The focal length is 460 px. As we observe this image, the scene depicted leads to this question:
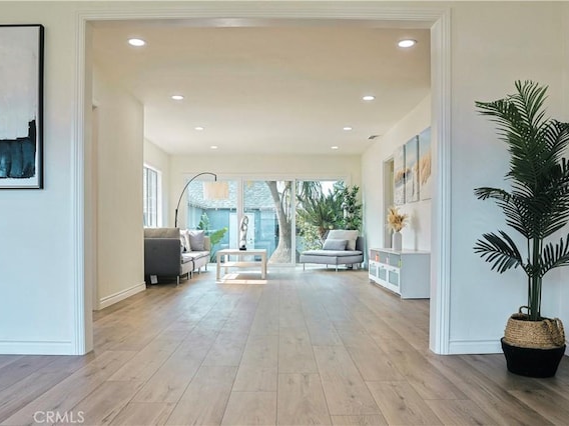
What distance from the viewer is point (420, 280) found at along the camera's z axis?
550 cm

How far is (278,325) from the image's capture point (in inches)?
152

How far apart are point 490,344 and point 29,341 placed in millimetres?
3012

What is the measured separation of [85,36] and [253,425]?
2.60 meters

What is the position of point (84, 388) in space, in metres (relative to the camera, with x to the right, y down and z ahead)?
(-1.02, 0.90, 2.32)

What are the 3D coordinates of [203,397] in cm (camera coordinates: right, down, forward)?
(-39, 89, 220)

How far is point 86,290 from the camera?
2.99m

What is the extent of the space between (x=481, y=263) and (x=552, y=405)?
1045 millimetres

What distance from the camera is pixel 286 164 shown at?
10196 mm

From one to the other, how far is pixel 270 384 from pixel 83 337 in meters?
1.36

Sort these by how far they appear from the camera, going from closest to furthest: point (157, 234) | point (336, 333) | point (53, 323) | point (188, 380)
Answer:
point (188, 380)
point (53, 323)
point (336, 333)
point (157, 234)

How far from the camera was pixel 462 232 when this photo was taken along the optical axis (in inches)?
118

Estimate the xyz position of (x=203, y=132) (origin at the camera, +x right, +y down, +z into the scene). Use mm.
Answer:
(-1375, -1374, 7778)

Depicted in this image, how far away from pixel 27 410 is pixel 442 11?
3242 mm

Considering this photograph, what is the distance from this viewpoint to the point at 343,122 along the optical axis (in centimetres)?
706

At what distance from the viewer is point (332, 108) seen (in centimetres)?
621

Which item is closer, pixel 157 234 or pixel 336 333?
pixel 336 333

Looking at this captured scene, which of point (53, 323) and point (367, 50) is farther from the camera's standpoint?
point (367, 50)

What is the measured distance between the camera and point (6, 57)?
295cm

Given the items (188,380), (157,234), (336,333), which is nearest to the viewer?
(188,380)

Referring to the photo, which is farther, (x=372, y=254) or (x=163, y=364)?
(x=372, y=254)

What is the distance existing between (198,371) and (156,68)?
326 centimetres

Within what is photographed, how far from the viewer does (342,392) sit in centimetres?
228
